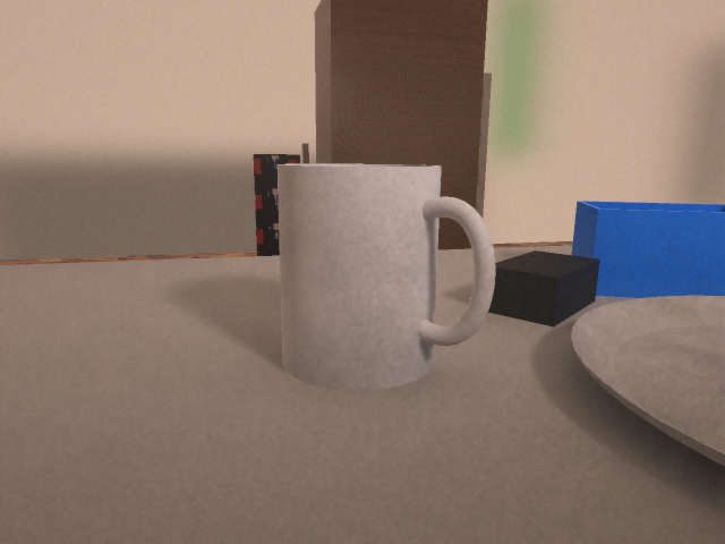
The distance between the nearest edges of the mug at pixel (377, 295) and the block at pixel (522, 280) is 9.0 cm.
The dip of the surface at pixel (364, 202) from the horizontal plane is 90°.
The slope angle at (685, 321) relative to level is 21°.
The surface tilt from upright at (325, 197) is 0°.
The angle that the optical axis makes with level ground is 13°.
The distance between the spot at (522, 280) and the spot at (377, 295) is 16.0 cm.
